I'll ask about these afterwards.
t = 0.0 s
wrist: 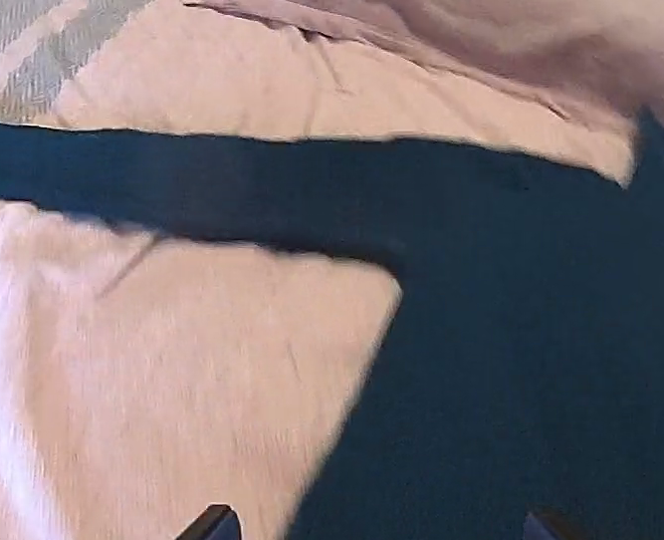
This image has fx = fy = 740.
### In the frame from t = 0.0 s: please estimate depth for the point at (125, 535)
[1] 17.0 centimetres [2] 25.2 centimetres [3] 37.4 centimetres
[3] 37.4 centimetres

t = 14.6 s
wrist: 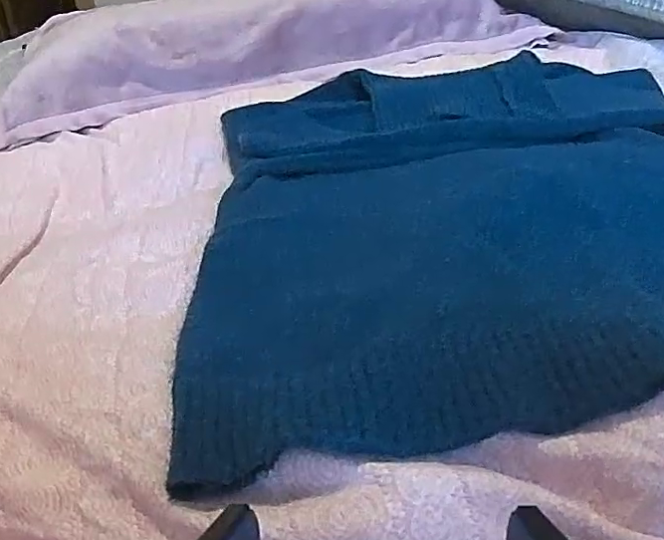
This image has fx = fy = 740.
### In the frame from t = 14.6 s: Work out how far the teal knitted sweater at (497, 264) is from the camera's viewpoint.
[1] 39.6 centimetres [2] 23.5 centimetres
[1] 39.6 centimetres

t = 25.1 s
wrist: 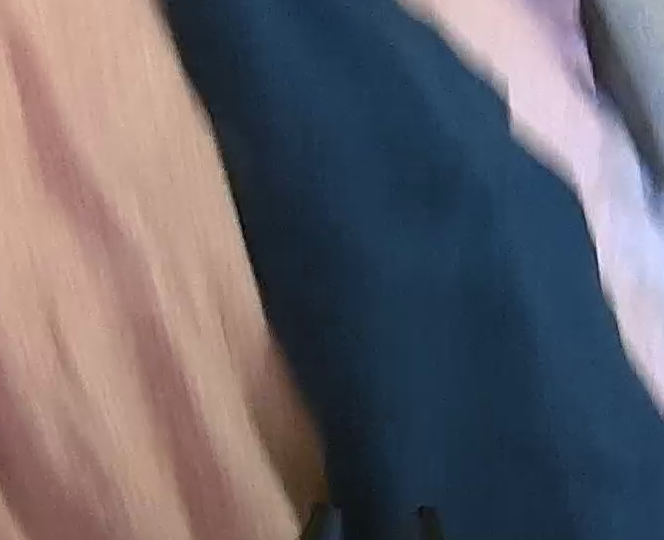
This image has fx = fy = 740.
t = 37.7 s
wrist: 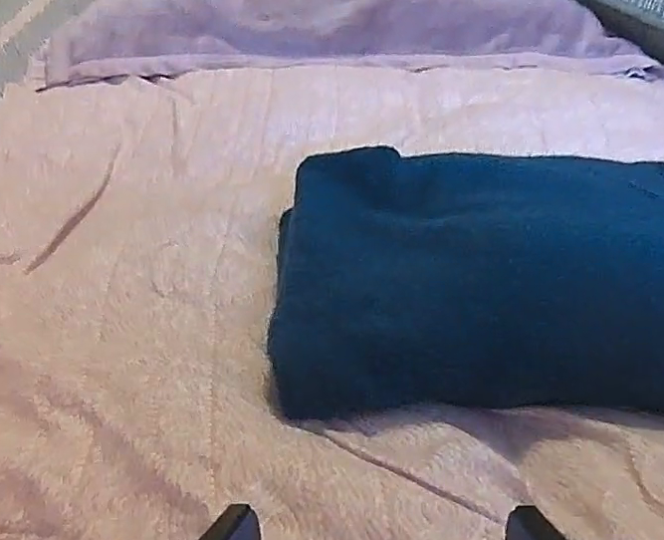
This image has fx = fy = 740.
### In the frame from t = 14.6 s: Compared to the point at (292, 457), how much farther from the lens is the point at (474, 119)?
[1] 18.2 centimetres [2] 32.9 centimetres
[2] 32.9 centimetres

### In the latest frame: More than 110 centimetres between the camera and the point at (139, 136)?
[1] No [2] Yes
[1] No

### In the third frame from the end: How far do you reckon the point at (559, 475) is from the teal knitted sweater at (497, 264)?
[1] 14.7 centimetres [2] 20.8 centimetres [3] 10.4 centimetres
[1] 14.7 centimetres

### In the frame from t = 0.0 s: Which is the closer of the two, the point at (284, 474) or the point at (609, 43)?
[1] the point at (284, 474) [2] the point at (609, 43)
[1] the point at (284, 474)

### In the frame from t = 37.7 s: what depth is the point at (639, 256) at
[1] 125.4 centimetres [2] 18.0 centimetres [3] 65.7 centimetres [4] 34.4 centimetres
[4] 34.4 centimetres

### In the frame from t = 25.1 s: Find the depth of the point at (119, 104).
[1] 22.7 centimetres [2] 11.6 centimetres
[1] 22.7 centimetres

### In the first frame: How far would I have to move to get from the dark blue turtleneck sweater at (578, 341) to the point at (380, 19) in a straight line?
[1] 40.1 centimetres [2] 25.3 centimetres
[1] 40.1 centimetres

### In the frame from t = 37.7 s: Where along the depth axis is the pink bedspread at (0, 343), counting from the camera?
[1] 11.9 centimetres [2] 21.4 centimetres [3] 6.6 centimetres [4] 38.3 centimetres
[4] 38.3 centimetres

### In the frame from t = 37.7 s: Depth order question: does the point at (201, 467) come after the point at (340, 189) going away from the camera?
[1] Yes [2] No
[2] No

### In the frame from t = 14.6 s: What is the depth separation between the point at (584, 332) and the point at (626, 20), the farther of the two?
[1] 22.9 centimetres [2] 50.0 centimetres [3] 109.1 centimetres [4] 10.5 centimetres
[2] 50.0 centimetres

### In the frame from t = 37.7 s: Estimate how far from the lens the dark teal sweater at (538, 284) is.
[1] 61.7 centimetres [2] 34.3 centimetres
[2] 34.3 centimetres

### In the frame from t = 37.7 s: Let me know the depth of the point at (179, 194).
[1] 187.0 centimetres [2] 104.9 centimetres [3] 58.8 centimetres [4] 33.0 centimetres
[3] 58.8 centimetres

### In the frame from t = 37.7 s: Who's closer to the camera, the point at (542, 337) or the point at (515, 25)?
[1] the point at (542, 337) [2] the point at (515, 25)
[1] the point at (542, 337)

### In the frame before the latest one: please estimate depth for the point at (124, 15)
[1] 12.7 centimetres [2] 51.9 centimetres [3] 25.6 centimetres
[3] 25.6 centimetres

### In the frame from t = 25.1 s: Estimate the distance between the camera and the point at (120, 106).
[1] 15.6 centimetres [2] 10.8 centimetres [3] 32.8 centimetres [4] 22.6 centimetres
[4] 22.6 centimetres

